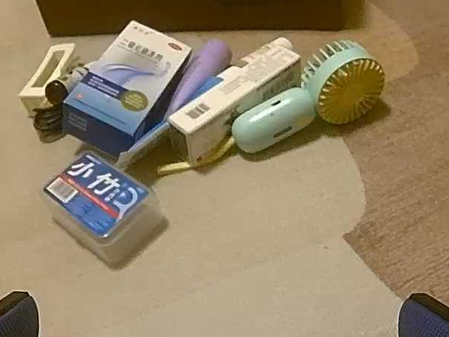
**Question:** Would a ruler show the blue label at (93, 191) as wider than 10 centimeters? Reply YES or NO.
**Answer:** NO.

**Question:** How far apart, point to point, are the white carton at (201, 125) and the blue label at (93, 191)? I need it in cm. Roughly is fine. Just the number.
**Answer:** 9

